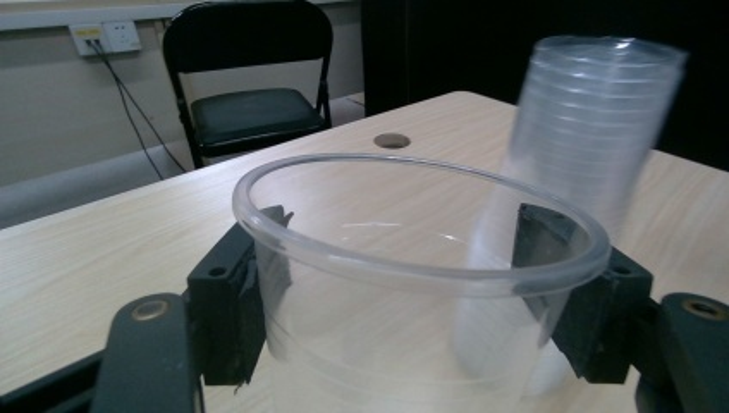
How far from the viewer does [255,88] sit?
148.1 centimetres

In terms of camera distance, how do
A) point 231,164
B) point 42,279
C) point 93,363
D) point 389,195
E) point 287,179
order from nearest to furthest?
point 93,363, point 287,179, point 389,195, point 42,279, point 231,164

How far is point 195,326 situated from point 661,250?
0.384 m

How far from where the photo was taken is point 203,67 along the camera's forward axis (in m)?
0.950

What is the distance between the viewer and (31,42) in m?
1.021

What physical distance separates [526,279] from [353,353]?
3.1 cm

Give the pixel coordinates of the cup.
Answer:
[404, 284]

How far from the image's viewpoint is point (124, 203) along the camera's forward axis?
1.237 feet

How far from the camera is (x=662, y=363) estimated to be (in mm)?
63

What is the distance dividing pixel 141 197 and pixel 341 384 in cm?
39.5

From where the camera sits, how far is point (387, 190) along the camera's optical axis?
13.6 cm

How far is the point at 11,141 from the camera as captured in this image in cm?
108.7

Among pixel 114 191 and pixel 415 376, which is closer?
pixel 415 376

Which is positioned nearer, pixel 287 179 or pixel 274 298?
pixel 274 298

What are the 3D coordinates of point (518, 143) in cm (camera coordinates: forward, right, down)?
(15.9, 6.6, -2.7)

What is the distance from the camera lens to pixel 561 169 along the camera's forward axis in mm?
150

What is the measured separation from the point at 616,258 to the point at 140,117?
1.487m

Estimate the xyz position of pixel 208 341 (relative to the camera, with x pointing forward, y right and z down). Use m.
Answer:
(0.071, -0.030, 0.026)
